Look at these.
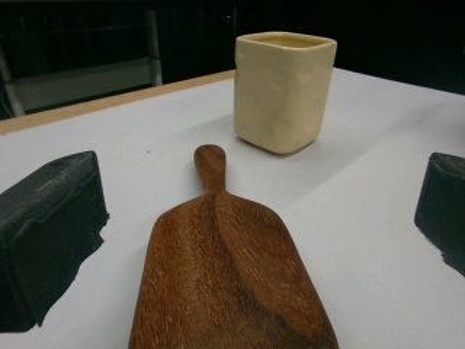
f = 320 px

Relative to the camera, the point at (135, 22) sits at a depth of 198.4 cm.
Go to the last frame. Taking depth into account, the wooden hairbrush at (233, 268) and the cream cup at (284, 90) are 19.6 cm apart.
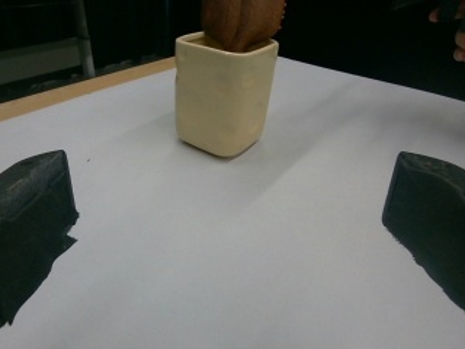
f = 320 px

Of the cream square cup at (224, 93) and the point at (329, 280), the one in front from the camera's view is the point at (329, 280).
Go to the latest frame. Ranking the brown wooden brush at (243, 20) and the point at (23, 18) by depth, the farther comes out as the point at (23, 18).
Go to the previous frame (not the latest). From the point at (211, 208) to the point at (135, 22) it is 213.1 cm.
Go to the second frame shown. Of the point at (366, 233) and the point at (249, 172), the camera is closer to the point at (366, 233).
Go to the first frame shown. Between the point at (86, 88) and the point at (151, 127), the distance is 156.7 cm.
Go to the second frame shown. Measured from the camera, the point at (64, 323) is 17.1 cm away.
